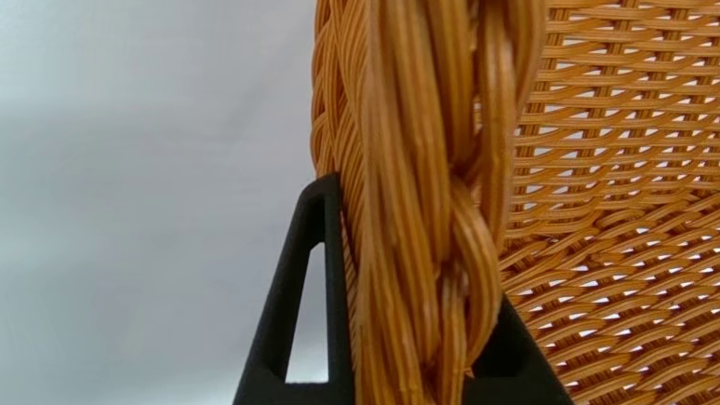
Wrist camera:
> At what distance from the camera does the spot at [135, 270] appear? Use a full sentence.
In camera coordinates, the spot at [135, 270] has a depth of 23.1 centimeters.
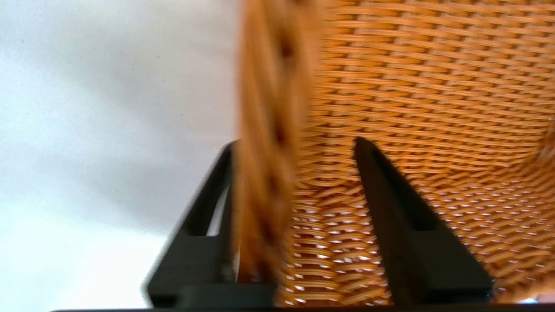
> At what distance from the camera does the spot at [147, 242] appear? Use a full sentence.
In camera coordinates, the spot at [147, 242] has a depth of 15.7 centimeters.
